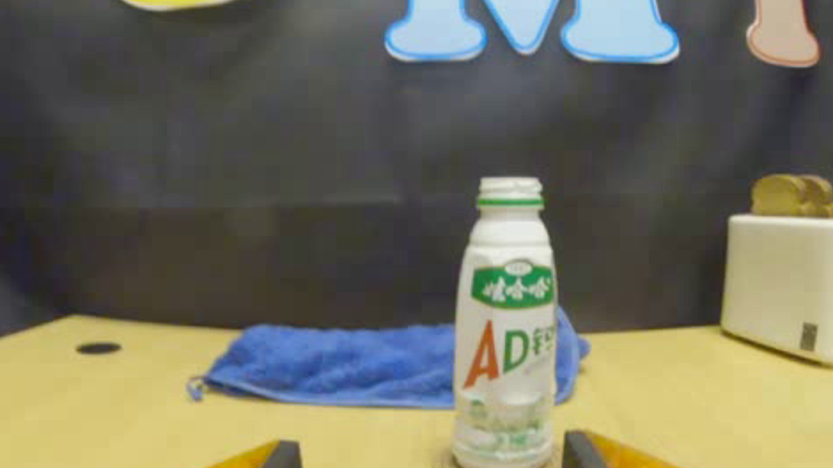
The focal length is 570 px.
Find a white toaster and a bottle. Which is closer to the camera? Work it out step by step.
White toaster: at (812, 288), depth ~ 50.1 cm
Bottle: at (504, 302), depth ~ 31.0 cm
Comparison: 31.0 < 50.1
Closer: bottle
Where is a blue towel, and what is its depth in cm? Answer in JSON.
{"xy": [291, 364], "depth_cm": 48.9}
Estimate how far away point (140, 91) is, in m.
0.680
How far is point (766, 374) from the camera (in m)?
0.483
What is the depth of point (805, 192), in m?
0.564
